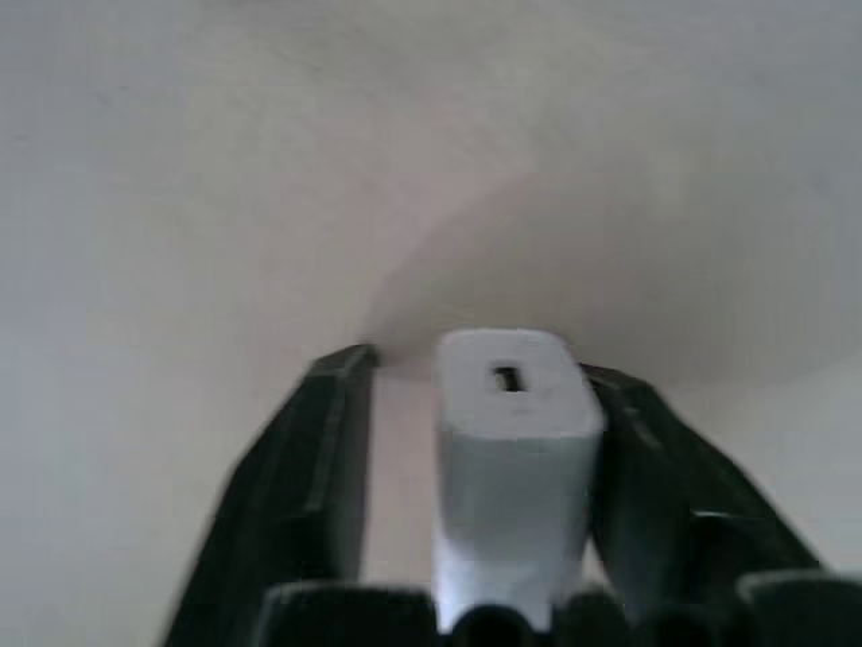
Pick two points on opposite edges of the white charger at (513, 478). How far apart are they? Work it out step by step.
True size ≈ 2.3 cm
Endpoints: (437, 478), (592, 479)
Apparent size = sqrt((592 - 437)^2 + (479 - 478)^2) = 155 px
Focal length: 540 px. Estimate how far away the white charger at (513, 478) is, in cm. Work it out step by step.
Depth = focal length * true size / apparent size = 540 * 2.3 / 155 = 8.0 cm
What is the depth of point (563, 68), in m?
0.087
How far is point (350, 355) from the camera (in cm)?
9.7
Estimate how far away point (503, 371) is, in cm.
8.9
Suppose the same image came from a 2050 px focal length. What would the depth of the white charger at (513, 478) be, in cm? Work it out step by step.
Depth = focal length * true size / apparent size = 2050 * 2.3 / 155 = 30.4 cm
